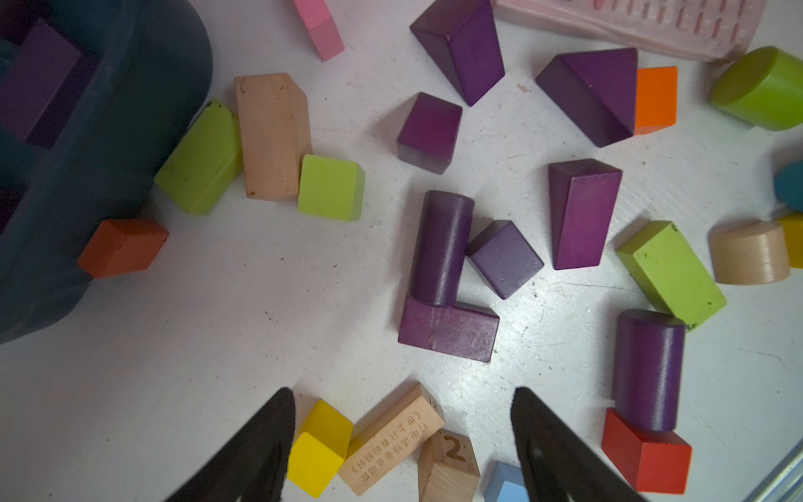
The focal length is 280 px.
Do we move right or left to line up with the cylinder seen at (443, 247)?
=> The cylinder seen at (443, 247)? right.
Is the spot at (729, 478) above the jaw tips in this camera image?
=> No.
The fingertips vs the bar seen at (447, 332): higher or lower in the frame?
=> In the frame, the fingertips appear lower than the bar seen at (447, 332).
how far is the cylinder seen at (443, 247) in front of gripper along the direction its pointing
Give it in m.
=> Looks like 0.074 m.
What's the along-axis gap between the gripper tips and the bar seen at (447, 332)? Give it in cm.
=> Around 6.8 cm to go.
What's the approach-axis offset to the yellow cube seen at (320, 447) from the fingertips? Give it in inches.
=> 1.3 in forward.
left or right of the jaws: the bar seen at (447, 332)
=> Pretty sure it's right.
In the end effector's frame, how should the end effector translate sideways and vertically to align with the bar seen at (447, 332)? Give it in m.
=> The in-plane displacement from the gripper axis to the bar seen at (447, 332) amounts to 0.027 m to the right and 0.032 m down.
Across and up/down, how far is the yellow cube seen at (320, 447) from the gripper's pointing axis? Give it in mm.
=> Move the gripper 47 mm to the left and 81 mm down.
